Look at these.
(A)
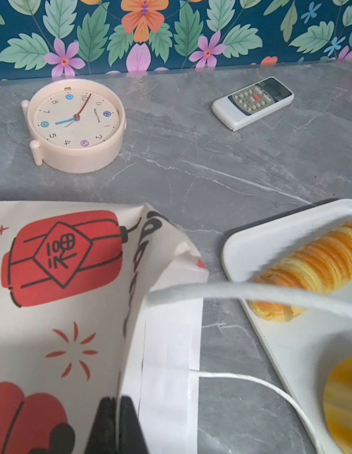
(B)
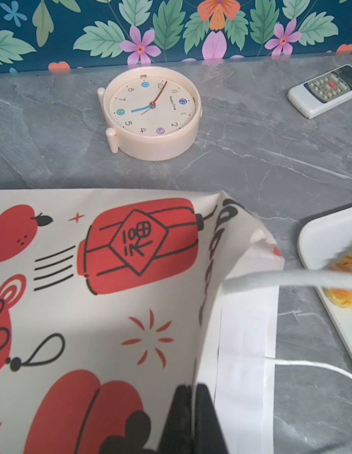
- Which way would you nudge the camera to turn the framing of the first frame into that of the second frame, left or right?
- left
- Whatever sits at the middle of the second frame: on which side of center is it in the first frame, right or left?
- left
